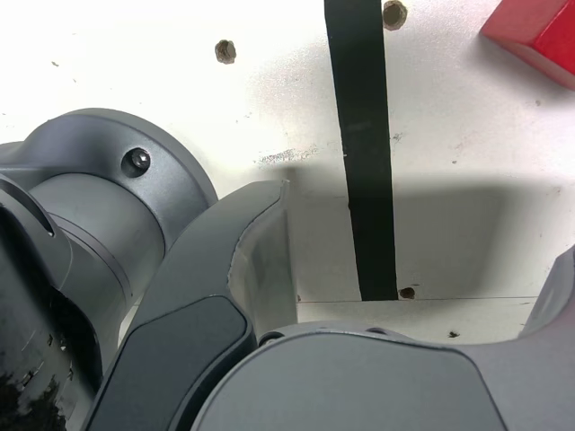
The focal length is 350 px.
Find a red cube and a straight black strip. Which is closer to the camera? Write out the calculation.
Red cube: at (538, 34), depth: about 8.9 cm
Straight black strip: at (367, 162), depth: about 15.5 cm
Comparison: 8.9 < 15.5
Closer to the camera: red cube
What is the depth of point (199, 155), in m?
0.17
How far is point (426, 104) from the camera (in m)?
0.14
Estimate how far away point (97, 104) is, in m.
0.16
